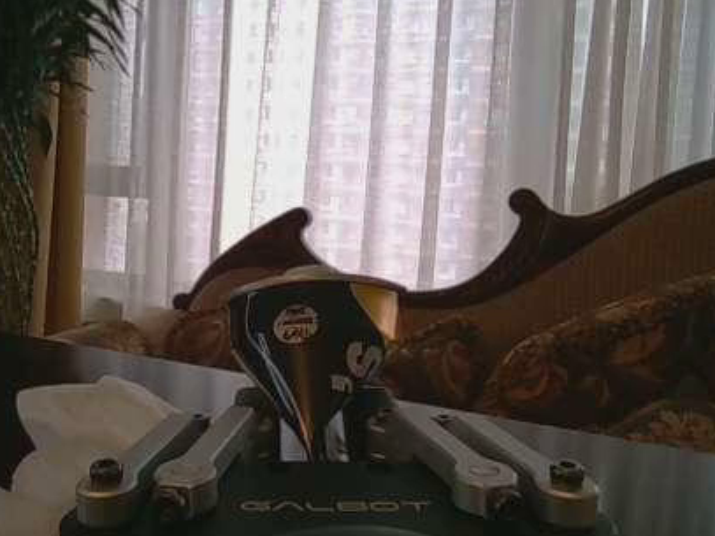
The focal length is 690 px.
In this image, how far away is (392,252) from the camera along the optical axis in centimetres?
230.0

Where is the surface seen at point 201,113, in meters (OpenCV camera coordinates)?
(-0.573, -0.570, 2.464)

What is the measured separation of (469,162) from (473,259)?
305mm

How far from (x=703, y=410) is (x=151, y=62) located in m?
2.139

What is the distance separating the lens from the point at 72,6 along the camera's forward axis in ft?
6.357

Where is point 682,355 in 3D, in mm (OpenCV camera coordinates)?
(562, 152, 1269)

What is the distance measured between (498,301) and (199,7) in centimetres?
160.1

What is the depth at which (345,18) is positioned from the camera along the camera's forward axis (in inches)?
90.16

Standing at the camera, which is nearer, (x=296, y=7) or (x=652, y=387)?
(x=652, y=387)

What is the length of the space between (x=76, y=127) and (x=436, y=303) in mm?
1675

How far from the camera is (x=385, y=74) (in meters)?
2.268

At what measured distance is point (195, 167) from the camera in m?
2.485

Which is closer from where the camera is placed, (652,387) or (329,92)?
(652,387)

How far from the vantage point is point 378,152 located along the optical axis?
228.9 cm

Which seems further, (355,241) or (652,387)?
(355,241)

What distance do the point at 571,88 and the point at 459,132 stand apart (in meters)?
0.350

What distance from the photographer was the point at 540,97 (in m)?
2.150

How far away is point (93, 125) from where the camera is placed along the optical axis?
2.612 metres

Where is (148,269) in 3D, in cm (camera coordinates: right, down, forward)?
(-80.5, 0.6, 258.6)

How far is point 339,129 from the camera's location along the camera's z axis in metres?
2.320

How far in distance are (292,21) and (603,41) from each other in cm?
99.6
